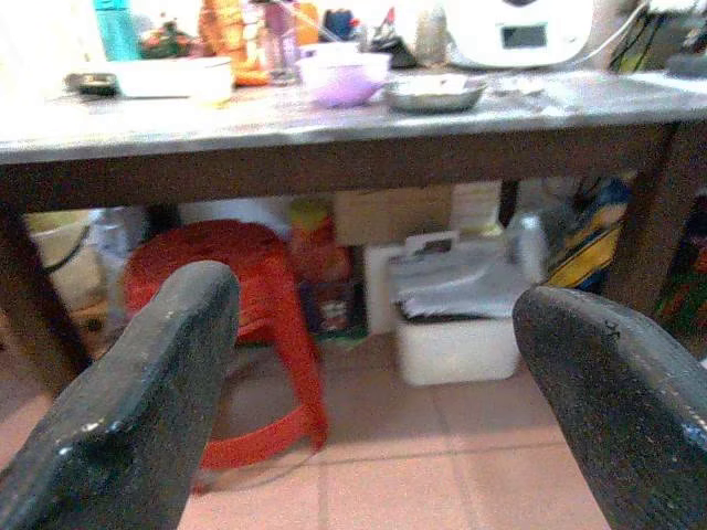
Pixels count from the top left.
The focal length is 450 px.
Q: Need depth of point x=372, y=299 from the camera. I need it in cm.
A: 125.8 cm
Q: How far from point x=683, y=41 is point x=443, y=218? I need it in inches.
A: 24.8 in
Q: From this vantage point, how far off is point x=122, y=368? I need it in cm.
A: 6.3 cm
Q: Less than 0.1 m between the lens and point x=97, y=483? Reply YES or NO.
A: YES
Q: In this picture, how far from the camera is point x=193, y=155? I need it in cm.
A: 58.8 cm
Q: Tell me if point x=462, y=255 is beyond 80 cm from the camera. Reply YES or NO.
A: YES
